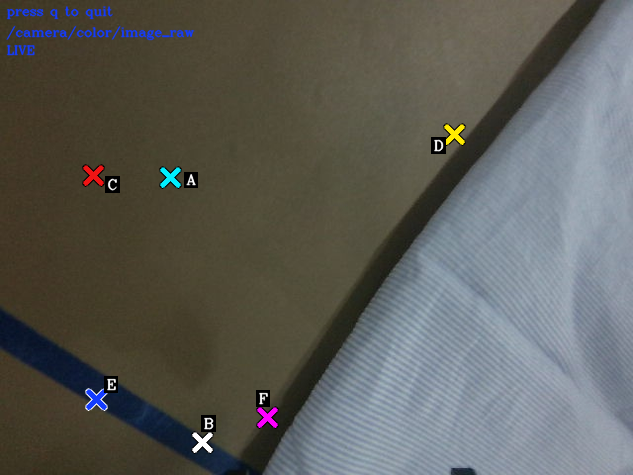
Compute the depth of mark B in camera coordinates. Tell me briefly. Around 0.167 m.
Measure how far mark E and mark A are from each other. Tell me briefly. Approximately 0.075 m.
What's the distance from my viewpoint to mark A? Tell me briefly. I'd say 0.143 m.
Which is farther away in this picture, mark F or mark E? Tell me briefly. Mark F is more distant.
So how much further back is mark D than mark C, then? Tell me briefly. Depth difference is 0.050 m.
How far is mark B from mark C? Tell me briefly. approx 0.101 m
